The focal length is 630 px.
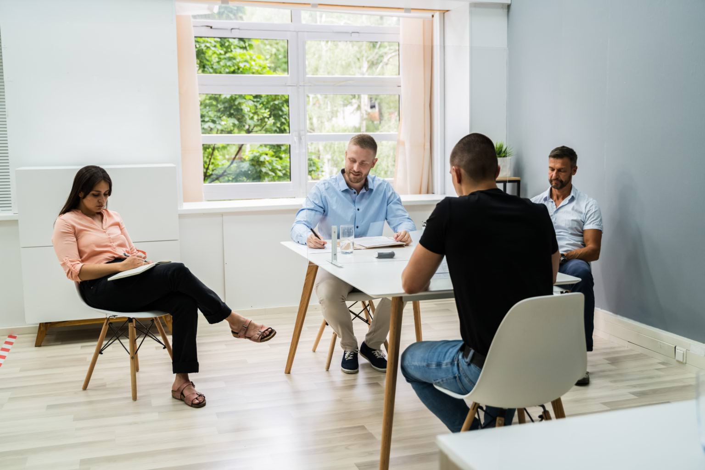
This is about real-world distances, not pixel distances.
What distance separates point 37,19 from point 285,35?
179 centimetres

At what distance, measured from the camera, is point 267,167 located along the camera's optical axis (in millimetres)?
5156

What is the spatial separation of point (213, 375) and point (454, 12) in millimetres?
3447

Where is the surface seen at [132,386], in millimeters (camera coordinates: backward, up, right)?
(-3154, -756, -1095)

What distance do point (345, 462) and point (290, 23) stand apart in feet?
12.1

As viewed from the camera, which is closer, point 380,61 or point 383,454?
point 383,454

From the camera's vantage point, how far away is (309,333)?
4344mm

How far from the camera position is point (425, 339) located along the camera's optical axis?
4223mm

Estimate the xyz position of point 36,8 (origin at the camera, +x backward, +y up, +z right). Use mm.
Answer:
(-4141, 1479, -2071)

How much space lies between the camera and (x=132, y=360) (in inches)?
124

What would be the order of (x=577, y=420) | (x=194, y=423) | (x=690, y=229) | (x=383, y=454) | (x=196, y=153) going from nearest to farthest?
(x=577, y=420)
(x=383, y=454)
(x=194, y=423)
(x=690, y=229)
(x=196, y=153)

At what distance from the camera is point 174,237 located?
14.0ft

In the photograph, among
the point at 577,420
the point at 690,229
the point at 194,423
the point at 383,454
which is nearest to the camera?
the point at 577,420

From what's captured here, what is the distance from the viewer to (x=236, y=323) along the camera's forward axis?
10.8 ft

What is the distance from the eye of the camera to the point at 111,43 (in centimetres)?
431

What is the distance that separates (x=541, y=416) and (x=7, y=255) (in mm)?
3710

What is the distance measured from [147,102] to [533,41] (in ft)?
9.41

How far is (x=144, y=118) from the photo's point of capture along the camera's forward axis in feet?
14.5

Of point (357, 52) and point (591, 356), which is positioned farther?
point (357, 52)

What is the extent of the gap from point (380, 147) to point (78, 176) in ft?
8.86

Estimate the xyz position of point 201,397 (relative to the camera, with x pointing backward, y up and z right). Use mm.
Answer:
(-3068, -787, -731)

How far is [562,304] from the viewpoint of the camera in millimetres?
1757
